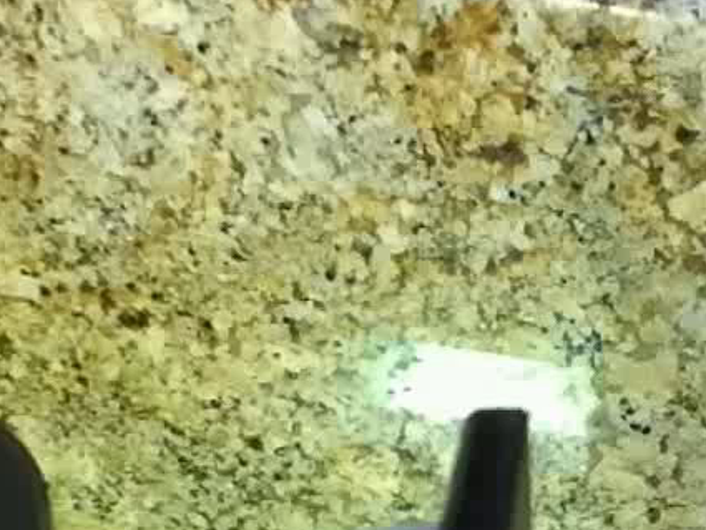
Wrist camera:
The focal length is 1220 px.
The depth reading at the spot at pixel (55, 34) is 536 mm.
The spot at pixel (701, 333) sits 511 mm from the camera.
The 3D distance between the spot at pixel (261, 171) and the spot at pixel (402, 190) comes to 60 mm.
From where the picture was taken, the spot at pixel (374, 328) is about 564 mm away.
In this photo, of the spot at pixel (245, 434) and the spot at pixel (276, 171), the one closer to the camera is the spot at pixel (276, 171).
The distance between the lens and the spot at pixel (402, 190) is 522 mm.
